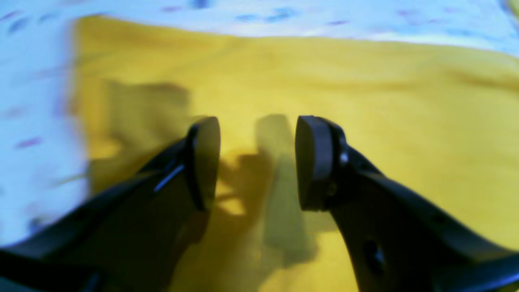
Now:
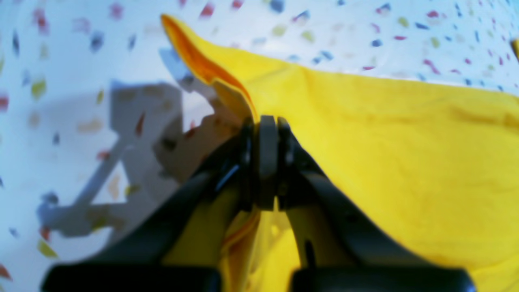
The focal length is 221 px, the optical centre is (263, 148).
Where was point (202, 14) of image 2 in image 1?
out of view
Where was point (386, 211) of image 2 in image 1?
hidden
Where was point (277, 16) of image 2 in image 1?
out of view
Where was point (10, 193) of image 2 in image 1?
out of view
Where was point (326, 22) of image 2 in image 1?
out of view
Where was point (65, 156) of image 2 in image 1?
out of view
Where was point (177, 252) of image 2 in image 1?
on the gripper
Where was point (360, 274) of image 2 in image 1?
on the gripper
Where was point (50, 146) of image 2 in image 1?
out of view
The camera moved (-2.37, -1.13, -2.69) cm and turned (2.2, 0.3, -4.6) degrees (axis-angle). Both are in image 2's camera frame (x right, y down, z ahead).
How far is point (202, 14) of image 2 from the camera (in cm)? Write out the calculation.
Match in image 1: out of view, so can't triangulate
Depth by eye ≈ 16.6 cm
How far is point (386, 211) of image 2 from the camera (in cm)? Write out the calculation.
Match in image 1: hidden, so can't triangulate
Depth by eye ≈ 16.5 cm
